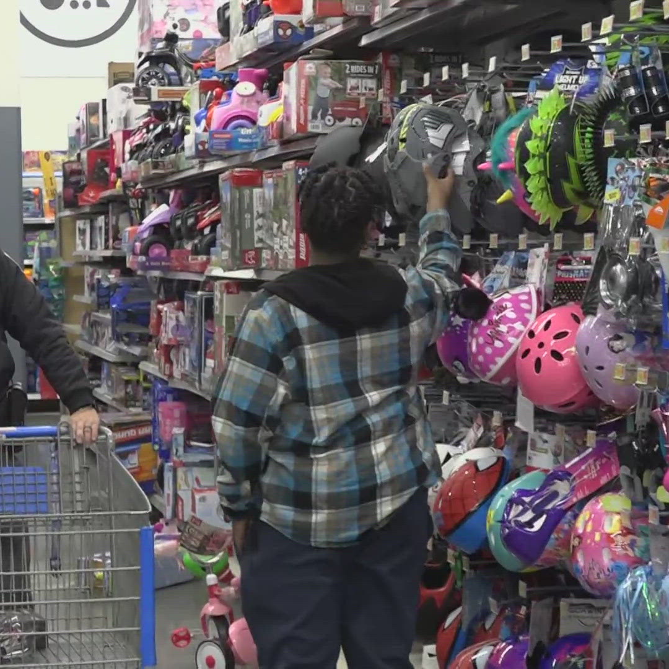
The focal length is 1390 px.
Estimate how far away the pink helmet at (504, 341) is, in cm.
371.9
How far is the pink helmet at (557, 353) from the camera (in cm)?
350.4
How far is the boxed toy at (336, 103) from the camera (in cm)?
476.2
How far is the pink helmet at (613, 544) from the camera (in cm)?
332.6
